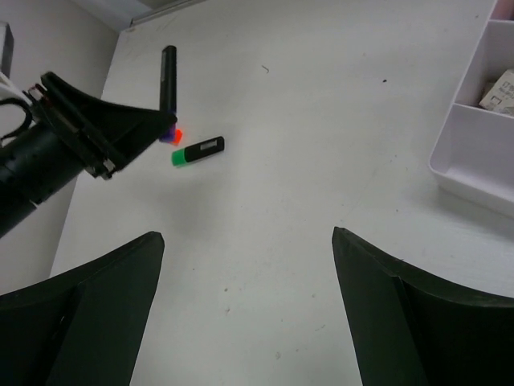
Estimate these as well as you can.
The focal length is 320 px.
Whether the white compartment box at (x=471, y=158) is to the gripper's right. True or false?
True.
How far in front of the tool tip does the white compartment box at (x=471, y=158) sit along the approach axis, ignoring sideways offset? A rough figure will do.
~13 cm.
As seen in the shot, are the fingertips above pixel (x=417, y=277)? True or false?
True.
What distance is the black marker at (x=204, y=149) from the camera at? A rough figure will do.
~50 cm.
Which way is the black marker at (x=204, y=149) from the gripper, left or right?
Left.
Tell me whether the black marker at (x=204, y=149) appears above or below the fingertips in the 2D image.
Above.
